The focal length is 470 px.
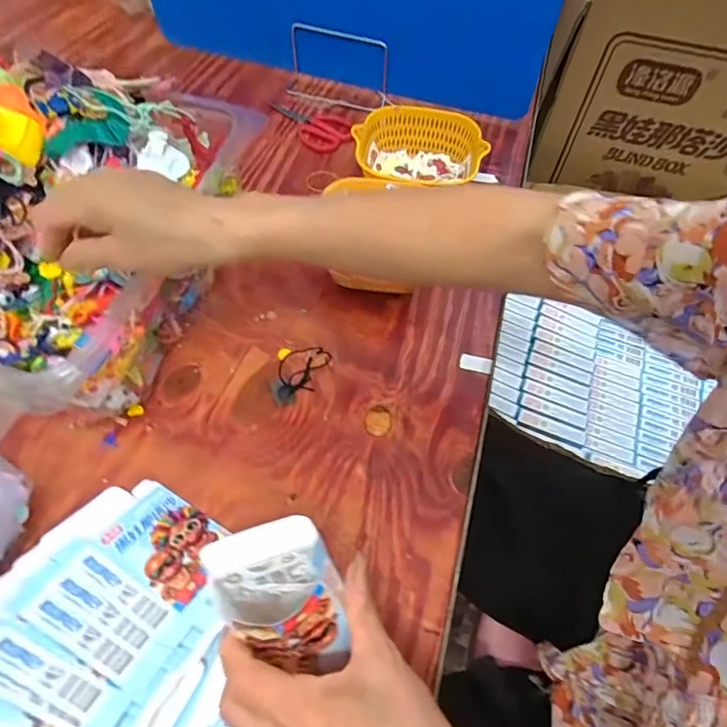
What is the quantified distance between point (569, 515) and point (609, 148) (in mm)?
590

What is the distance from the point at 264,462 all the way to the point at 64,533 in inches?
5.99

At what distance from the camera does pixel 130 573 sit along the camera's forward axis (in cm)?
35.0

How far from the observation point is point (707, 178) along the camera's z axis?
721 millimetres

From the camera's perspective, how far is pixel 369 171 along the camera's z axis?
523mm

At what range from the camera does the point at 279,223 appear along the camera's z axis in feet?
1.012

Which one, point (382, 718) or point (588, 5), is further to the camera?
point (588, 5)

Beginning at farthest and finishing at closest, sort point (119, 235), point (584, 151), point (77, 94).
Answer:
point (584, 151)
point (77, 94)
point (119, 235)

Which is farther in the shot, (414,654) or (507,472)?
(507,472)

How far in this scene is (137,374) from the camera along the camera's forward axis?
16.72 inches

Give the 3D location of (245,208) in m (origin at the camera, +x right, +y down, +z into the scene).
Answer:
(-0.077, -0.103, 0.309)

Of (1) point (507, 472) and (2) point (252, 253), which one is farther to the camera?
(1) point (507, 472)

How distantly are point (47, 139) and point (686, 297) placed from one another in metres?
0.502

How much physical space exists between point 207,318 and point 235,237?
0.207 meters

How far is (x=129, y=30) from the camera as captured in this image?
82.8 centimetres

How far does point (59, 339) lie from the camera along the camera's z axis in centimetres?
42.8

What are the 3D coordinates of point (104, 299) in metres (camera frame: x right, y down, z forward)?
(-0.232, -0.058, 0.428)

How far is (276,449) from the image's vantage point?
0.424 metres

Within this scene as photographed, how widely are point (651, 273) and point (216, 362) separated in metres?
0.375

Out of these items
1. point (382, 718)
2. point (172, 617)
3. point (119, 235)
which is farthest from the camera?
point (172, 617)

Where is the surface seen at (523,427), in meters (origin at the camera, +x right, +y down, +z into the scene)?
(0.213, 0.084, 0.613)

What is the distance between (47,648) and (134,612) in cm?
5.0

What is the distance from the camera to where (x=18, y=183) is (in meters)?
0.397
